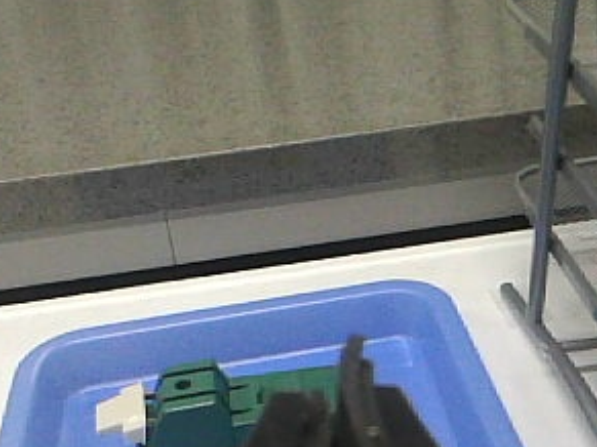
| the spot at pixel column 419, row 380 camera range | 58.5 centimetres |
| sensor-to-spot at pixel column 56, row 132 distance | 75.1 centimetres |
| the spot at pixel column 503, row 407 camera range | 51.5 centimetres |
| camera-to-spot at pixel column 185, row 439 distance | 52.1 centimetres |
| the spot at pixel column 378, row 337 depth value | 62.6 centimetres |
